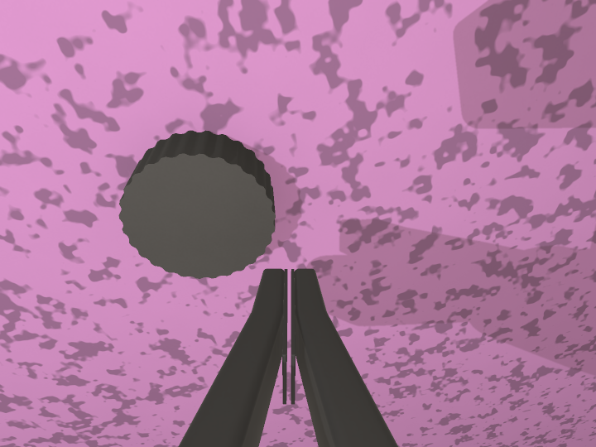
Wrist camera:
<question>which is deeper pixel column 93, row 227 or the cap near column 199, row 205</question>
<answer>pixel column 93, row 227</answer>
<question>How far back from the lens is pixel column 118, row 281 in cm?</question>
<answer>18.2 centimeters</answer>
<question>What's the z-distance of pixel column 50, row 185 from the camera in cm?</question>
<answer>15.0 centimeters</answer>
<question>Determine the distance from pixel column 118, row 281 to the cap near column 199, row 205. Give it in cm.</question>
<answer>7.5 centimeters</answer>
